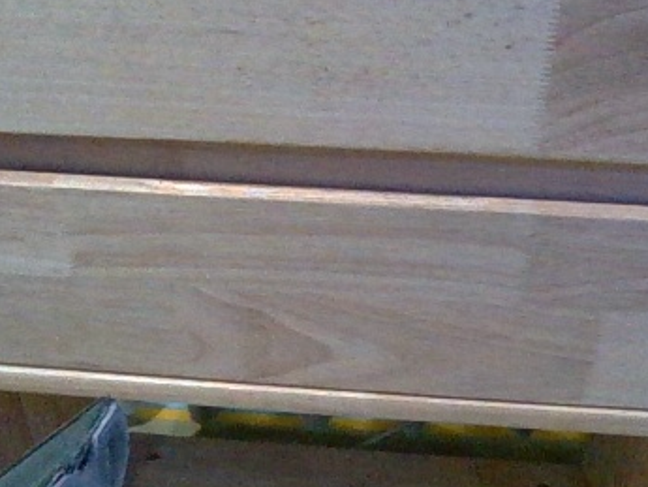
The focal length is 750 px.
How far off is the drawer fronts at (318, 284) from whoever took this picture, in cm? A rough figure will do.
Approximately 42cm.
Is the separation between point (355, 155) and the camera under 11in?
No.
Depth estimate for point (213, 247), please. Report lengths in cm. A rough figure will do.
Approximately 42cm.
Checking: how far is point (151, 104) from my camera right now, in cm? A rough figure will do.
Approximately 38cm.
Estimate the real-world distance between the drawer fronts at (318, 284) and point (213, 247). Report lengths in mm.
Approximately 61mm.
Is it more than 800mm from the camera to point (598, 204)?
No.
